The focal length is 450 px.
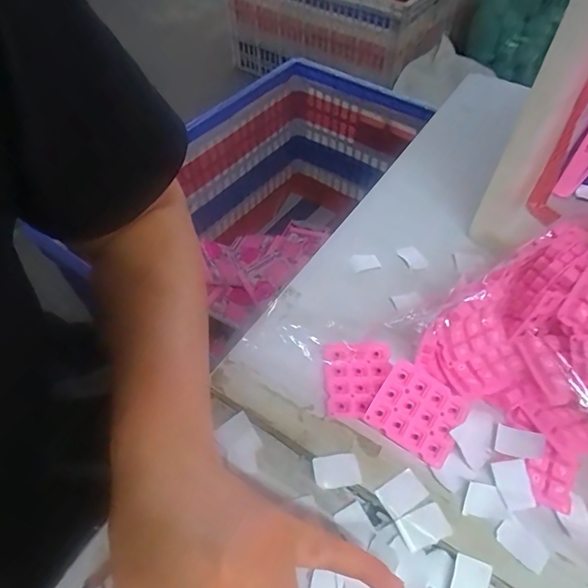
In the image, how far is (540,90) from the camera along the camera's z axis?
0.586 metres

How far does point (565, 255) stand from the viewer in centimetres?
31.6

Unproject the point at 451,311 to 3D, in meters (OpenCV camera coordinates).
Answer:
(0.103, 0.012, 0.293)

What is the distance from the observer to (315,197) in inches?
55.19

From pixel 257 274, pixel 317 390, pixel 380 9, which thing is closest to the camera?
pixel 317 390

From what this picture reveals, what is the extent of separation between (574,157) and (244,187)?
0.993 meters

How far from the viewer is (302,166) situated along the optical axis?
137.9 cm

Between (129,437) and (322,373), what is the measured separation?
148mm

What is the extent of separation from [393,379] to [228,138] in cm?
95.4

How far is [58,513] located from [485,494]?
435mm

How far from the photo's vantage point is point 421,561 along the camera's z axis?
27.5cm

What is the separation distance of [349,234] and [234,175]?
794 mm

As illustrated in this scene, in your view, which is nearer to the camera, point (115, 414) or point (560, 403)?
point (115, 414)

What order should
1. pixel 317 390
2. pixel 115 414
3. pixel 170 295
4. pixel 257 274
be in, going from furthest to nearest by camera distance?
pixel 257 274
pixel 317 390
pixel 170 295
pixel 115 414

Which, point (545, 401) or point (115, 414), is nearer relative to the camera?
point (115, 414)

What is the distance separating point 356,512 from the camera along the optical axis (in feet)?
0.973

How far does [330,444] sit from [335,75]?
41.86 inches

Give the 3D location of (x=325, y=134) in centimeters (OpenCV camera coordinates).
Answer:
(8.7, -44.6, 125.1)

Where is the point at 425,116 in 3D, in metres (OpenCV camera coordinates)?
(0.303, -0.409, 1.028)

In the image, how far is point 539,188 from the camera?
16.35 inches

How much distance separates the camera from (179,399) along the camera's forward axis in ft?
0.863

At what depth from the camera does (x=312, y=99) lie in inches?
47.60

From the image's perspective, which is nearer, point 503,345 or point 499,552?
point 499,552
